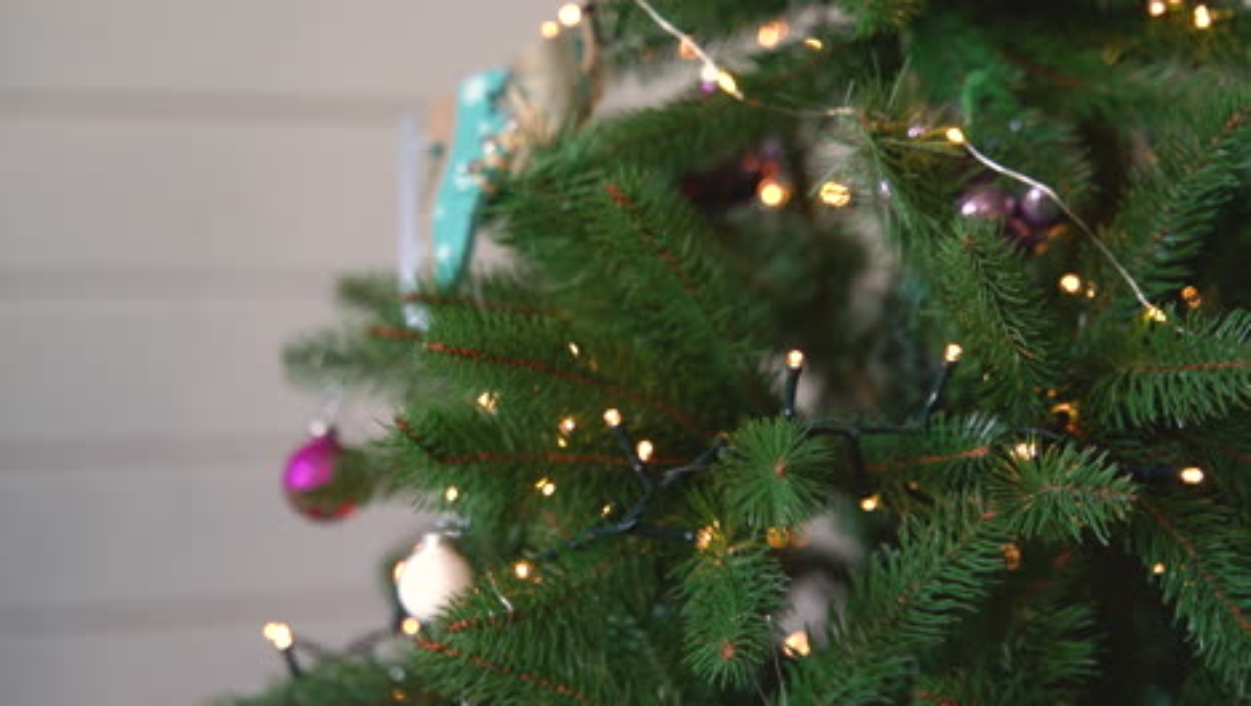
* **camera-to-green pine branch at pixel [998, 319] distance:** 67 cm
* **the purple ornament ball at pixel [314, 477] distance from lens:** 95 cm
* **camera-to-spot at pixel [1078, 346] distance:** 71 cm
